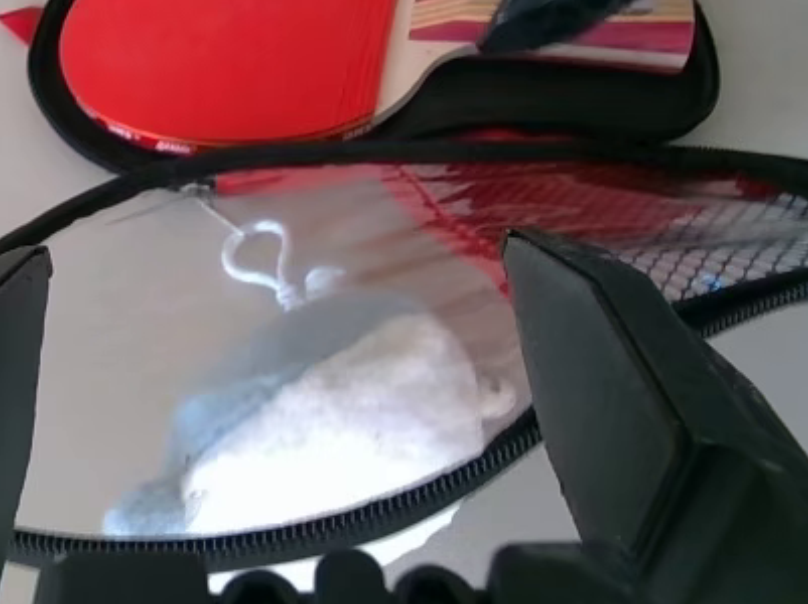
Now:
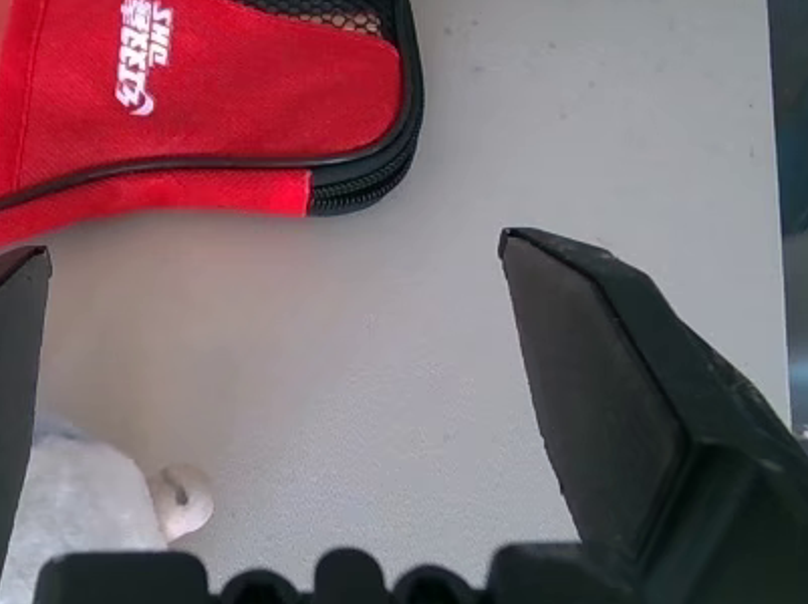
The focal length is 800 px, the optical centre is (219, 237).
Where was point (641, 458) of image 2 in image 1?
on the gripper
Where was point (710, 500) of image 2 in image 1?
on the gripper
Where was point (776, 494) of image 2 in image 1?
on the gripper
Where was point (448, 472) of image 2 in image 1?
hidden
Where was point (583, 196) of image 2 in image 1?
out of view
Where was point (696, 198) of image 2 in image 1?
out of view
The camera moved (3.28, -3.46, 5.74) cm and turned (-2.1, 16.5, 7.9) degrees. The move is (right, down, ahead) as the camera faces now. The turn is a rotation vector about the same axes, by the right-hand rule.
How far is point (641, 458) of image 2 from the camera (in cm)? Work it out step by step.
Match in image 1: it moves with the camera, so can't triangulate
Depth by eye ≈ 8.2 cm
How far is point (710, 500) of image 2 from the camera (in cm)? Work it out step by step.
Match in image 1: it moves with the camera, so can't triangulate
Depth by eye ≈ 7.4 cm
